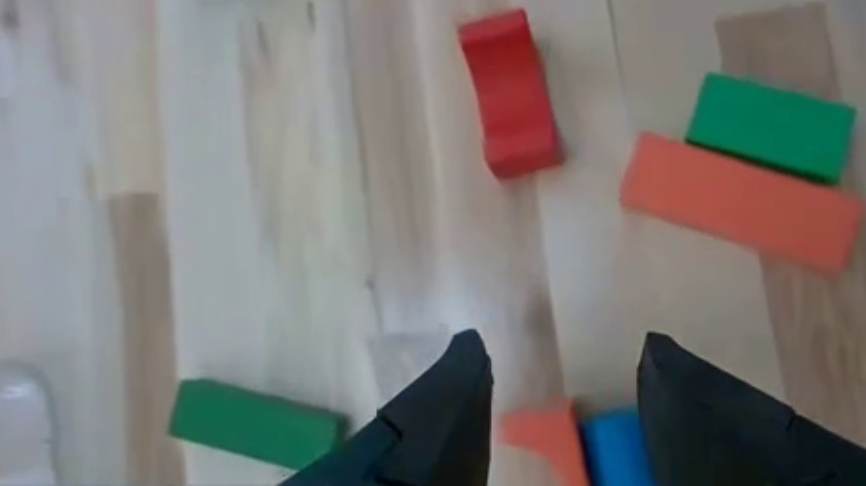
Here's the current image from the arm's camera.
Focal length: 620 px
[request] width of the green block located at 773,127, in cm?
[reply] roughly 3.0 cm
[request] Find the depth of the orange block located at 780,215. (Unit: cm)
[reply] roughly 24.0 cm
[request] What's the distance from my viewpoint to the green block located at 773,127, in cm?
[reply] roughly 24.5 cm
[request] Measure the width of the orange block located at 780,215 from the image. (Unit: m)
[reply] roughly 0.030 m
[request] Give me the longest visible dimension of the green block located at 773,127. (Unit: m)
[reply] roughly 0.060 m
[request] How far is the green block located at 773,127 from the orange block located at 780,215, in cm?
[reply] roughly 3.6 cm
